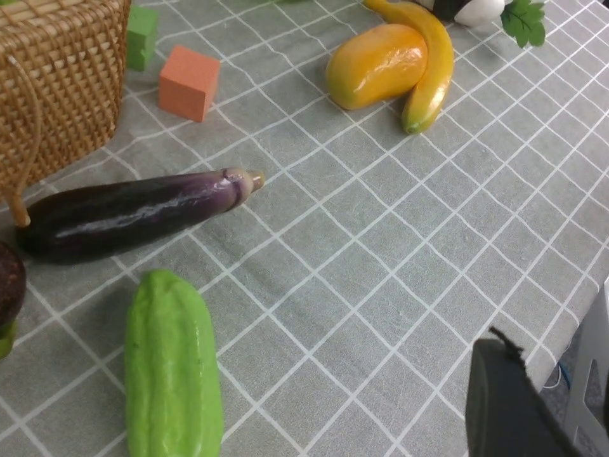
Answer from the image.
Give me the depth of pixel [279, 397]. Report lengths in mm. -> 351 millimetres
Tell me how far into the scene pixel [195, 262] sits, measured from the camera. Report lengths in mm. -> 388 millimetres
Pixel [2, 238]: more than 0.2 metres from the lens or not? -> yes
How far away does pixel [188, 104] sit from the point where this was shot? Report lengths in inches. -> 17.1 inches
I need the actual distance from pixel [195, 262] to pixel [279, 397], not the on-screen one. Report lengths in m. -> 0.106 metres
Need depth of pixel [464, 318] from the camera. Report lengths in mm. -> 425 millimetres
